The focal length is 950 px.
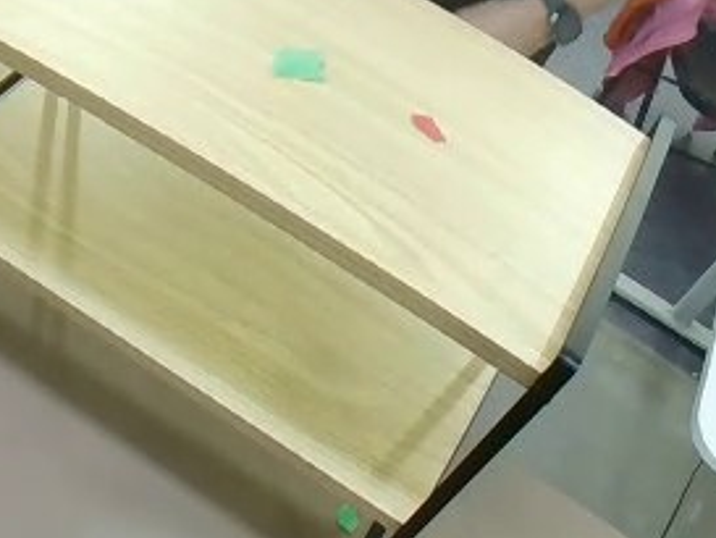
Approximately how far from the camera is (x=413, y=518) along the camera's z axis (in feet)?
1.74

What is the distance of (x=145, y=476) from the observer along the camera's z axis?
0.68m

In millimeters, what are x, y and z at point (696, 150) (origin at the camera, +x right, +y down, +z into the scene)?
(905, -322, 2409)

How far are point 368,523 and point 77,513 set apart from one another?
224mm

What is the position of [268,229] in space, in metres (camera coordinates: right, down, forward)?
(-0.060, -0.027, 0.645)

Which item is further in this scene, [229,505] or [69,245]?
[229,505]

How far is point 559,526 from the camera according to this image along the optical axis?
764mm

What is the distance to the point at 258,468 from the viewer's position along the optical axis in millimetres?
711

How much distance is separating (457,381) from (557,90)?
20.1 centimetres

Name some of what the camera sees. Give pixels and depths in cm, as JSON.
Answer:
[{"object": "shelves", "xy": [216, 59], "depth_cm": 46.5}]

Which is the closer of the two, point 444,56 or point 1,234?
point 444,56

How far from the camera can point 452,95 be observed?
0.50 meters

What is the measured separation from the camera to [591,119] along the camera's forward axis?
0.53m

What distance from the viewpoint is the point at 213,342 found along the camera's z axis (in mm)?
581

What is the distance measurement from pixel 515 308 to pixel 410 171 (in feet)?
0.28

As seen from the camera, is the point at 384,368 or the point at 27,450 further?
the point at 27,450

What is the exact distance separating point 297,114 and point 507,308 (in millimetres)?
137

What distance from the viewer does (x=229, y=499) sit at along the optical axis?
690 millimetres
